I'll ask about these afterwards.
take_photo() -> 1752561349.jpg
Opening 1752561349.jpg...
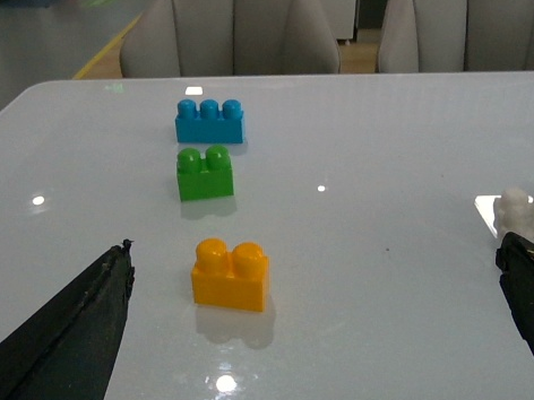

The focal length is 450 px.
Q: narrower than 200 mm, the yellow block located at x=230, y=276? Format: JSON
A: {"value": true}
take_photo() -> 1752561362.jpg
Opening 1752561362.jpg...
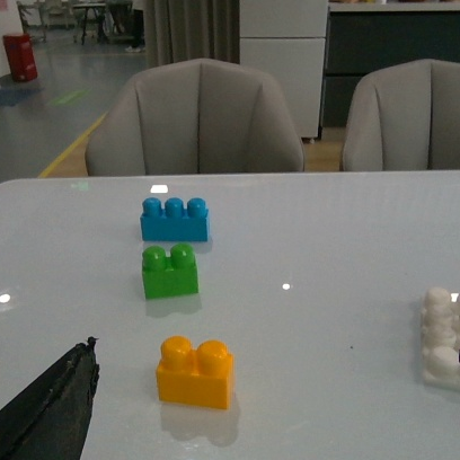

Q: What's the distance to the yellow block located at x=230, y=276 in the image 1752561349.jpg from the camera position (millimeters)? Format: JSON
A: {"value_mm": 382}
